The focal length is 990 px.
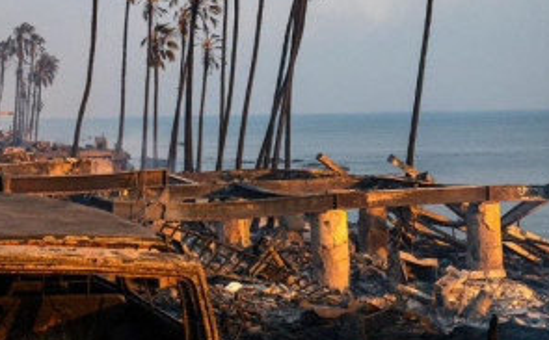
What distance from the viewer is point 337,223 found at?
1853 centimetres

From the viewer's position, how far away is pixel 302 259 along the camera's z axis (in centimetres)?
2200

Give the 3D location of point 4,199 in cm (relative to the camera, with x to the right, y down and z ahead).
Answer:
(-197, 22, 736)

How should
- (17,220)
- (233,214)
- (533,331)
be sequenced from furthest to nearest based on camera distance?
(233,214), (533,331), (17,220)

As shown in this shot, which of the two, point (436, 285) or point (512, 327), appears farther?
point (436, 285)

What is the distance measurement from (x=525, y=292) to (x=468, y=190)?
7.62 ft

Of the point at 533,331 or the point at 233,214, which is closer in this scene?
the point at 533,331

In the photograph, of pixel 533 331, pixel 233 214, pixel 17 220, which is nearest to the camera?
pixel 17 220

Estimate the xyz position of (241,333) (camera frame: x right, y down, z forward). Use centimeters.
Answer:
(-37, 181, 1102)

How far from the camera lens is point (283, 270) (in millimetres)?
17155

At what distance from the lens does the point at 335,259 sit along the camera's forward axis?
18628 mm

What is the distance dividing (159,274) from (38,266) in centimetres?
70

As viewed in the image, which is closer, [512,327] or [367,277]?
[512,327]

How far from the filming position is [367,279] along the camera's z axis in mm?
21594

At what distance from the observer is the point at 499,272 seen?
67.5 feet

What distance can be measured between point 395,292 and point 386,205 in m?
1.94

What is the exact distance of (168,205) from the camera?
15.9 metres

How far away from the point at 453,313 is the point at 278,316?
19.4 ft

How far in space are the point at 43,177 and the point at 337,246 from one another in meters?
5.49

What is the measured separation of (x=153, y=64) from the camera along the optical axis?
70425 mm

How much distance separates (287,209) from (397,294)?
10.1ft

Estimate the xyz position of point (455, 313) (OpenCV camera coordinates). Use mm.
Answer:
(3197, 2538, 17461)

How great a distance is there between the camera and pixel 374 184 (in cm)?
2262
